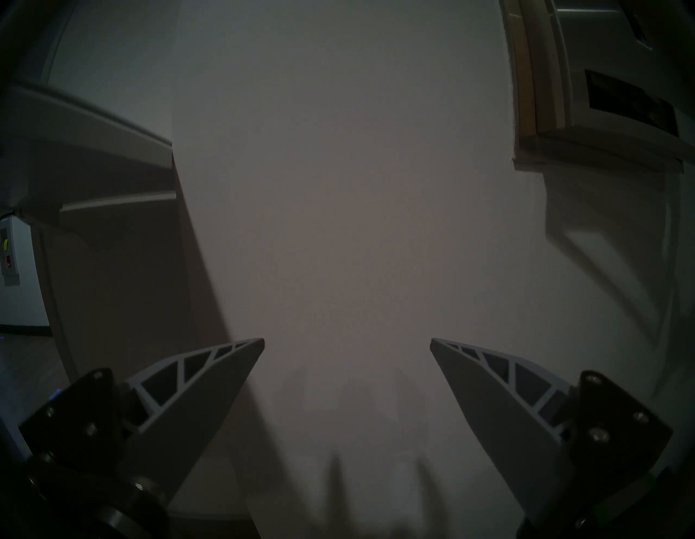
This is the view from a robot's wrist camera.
Query: Need the camera-distance difference: point (493, 340) minus point (263, 278). Answer in centimeters. Number only.
Result: 4.7
Query: Need the camera-distance difference: point (580, 145) minus point (585, 107). Answer in centimeters. Number only.
Result: 6.2
Query: What's the depth of point (241, 277) in this frame (centimeters)? Number only.
Result: 20.1
Query: If you stretched a string from point (263, 278) straight to point (585, 107), how long would it be (centimeters)? Number only.
Result: 29.6
Query: How far off is point (362, 152) from point (316, 316) (centimeters)? Number only.
Result: 13.6
Query: Between point (241, 277) and point (580, 145), how far is it (centimeters)? Number only.
Result: 35.3
Query: Estimate how far from the lens point (362, 152) is. Answer in centimeters. Number only.
Result: 19.8
Query: What's the camera's distance to point (316, 316) (centimeters)? Number only.
Result: 21.7
